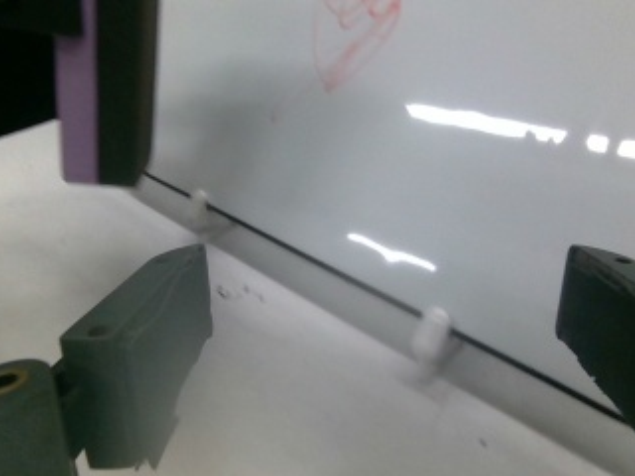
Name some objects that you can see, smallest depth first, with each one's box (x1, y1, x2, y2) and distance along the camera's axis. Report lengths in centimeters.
white plastic clip: [411, 307, 452, 377], 18.0 cm
white plastic clip: [187, 188, 208, 230], 26.8 cm

